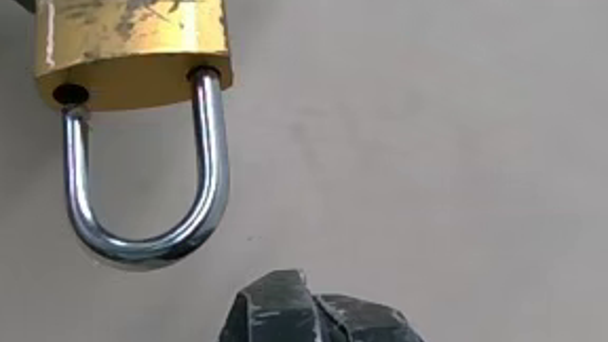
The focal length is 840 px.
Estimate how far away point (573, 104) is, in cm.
25.3
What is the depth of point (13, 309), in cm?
17.5
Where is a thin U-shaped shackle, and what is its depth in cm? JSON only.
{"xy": [165, 248], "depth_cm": 12.3}
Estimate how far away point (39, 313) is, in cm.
17.6
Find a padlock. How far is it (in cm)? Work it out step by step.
Pixel: (131, 45)
Endpoints: (36, 49), (229, 49)
Apparent size = 229 − 36 = 193 px
Real size ≈ 2.6 cm
Depth = focal length × real size ÷ apparent size = 840 × 2.6 ÷ 193 = 11.3 cm
